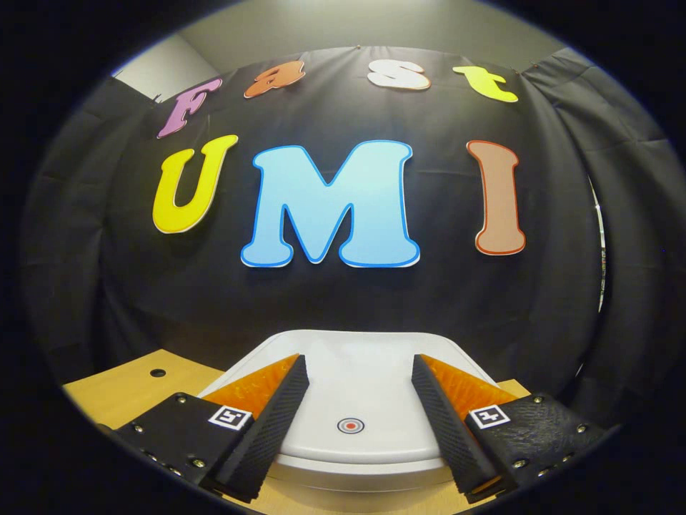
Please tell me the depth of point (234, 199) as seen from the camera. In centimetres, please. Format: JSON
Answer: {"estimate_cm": 46.6}
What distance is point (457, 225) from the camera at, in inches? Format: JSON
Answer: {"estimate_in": 16.0}
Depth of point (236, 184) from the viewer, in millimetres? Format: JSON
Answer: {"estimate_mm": 468}
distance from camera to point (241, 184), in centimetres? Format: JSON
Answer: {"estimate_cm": 46.5}
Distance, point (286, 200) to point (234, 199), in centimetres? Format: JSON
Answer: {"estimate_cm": 14.6}
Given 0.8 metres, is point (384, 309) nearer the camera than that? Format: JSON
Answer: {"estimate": true}
